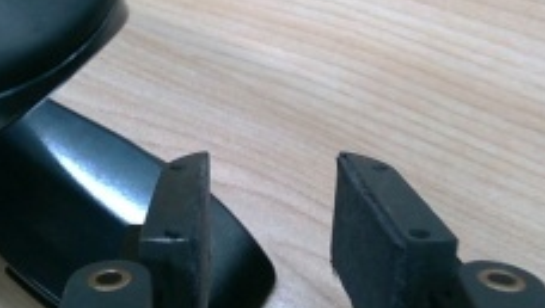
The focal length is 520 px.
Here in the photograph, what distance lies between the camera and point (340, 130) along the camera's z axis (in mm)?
165

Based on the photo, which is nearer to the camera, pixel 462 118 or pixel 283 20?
pixel 462 118

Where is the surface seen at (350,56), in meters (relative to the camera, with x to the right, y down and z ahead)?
(0.026, -0.034, 0.181)

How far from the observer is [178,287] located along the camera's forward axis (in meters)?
0.071

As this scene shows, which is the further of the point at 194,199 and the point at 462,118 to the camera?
the point at 462,118

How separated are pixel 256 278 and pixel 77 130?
7.0 cm

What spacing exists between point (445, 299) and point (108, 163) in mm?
103

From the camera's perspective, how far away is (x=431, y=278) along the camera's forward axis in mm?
74

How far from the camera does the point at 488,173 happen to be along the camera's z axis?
154 millimetres

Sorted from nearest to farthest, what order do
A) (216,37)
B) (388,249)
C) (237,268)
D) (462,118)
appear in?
(388,249) → (237,268) → (462,118) → (216,37)

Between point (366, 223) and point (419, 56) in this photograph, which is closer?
point (366, 223)

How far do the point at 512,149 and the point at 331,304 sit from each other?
0.072 metres

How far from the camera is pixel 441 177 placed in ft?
0.507

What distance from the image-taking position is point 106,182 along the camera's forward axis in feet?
0.459

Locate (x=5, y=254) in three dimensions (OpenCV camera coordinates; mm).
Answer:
(-72, 27, 134)

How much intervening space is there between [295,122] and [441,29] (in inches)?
2.51

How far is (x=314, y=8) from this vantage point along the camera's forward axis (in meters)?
0.194

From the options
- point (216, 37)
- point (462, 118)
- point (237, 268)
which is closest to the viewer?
point (237, 268)

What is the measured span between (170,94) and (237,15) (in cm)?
4.3

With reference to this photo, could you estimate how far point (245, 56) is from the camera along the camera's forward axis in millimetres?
183

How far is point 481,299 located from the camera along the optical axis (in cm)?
6.6

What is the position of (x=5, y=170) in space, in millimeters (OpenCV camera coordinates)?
(-78, 5, 146)
